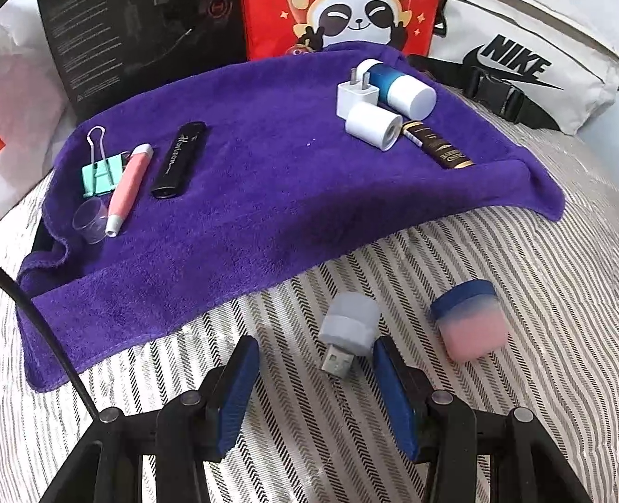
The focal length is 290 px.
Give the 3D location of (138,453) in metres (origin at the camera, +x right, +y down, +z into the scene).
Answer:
(-0.051, 0.058, 0.058)

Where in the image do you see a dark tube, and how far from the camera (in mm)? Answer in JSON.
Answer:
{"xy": [437, 146], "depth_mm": 185}

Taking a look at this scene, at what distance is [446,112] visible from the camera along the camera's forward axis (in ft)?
0.67

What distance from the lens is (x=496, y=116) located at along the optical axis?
0.856ft

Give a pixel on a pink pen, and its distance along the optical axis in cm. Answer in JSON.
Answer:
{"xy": [128, 188], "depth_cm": 16.5}

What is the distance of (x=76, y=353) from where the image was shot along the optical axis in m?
0.11

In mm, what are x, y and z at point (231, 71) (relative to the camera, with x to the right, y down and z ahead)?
(-74, -171, 225)

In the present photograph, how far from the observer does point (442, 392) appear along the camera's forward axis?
72 millimetres

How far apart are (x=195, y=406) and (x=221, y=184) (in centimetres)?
14.0

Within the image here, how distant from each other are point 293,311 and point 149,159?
16.5cm

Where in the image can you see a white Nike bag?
[522, 57]

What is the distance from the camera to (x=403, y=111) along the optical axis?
21.3 centimetres

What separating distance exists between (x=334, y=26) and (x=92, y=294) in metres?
0.32

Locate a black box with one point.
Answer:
(134,20)

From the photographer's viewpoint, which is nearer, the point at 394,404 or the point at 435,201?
the point at 394,404

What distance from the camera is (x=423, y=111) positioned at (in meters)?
0.21

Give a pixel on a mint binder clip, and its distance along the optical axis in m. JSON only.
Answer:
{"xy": [97, 174], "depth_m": 0.172}

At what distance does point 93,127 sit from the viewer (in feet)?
0.65

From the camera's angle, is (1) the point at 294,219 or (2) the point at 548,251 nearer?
(1) the point at 294,219

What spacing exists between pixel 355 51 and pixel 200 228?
242 millimetres

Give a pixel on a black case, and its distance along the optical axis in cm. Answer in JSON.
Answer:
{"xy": [179, 160], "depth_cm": 17.8}

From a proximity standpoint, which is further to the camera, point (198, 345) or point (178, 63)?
point (178, 63)

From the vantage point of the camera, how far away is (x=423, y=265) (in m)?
0.15
